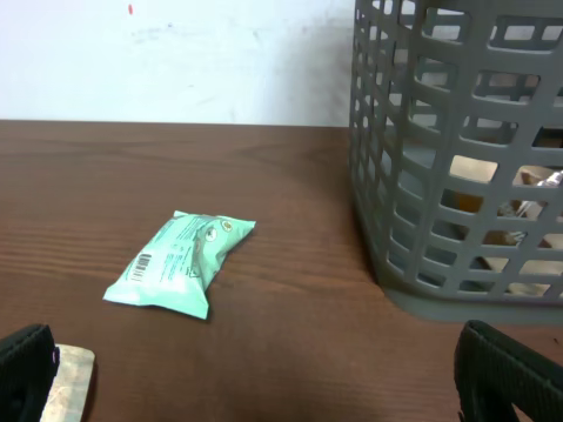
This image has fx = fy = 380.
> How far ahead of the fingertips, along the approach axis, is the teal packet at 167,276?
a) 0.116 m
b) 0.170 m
b)
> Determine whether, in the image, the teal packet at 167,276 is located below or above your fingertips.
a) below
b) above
b)
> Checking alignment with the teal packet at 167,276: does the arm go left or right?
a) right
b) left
b)
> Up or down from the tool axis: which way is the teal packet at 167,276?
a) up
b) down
b)
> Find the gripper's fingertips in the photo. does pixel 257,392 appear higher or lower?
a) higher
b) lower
b)
